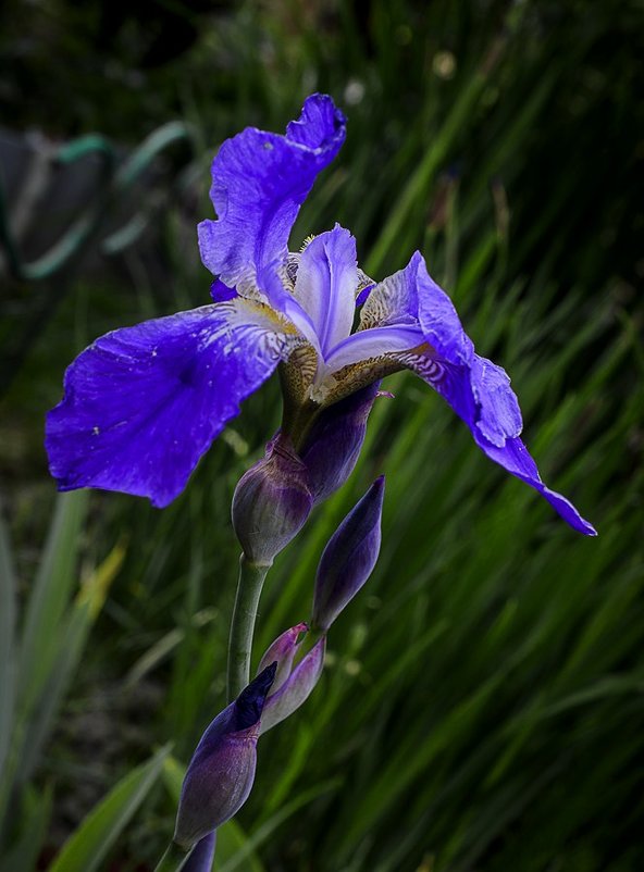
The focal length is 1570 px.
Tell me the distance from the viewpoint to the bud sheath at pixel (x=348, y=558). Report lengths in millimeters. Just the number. 370
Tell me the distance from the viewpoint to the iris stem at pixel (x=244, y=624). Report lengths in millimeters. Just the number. 339
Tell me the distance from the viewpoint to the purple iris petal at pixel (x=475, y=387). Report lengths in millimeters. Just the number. 324
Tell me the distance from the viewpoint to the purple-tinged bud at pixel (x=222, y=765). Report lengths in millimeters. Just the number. 341
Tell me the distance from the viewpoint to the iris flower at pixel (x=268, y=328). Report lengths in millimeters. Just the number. 345
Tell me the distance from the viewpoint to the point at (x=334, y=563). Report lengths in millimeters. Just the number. 371
